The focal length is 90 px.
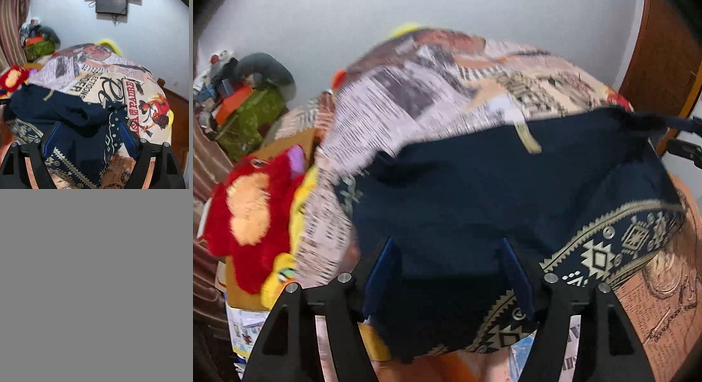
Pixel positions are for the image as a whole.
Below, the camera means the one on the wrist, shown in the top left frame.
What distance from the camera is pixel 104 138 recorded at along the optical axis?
0.187 metres

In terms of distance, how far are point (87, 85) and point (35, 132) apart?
241mm

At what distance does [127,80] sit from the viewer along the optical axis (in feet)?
1.228

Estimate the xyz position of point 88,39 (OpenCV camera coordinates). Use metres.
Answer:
(-0.080, -0.879, 1.214)

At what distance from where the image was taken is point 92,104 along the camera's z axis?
0.230 m

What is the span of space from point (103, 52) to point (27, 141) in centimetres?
61.4

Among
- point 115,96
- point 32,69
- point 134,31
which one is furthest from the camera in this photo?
point 134,31

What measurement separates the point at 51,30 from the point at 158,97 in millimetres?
1691

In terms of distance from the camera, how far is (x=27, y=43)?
0.969 meters

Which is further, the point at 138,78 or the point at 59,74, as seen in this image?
the point at 59,74

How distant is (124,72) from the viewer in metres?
0.451

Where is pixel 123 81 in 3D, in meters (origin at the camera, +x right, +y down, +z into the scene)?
(0.124, -0.055, 0.365)

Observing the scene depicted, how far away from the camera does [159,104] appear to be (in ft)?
0.990

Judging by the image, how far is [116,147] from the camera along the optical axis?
17.8 centimetres

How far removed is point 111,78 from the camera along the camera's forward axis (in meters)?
0.371

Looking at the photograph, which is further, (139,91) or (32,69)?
(32,69)

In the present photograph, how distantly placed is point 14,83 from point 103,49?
0.672 metres
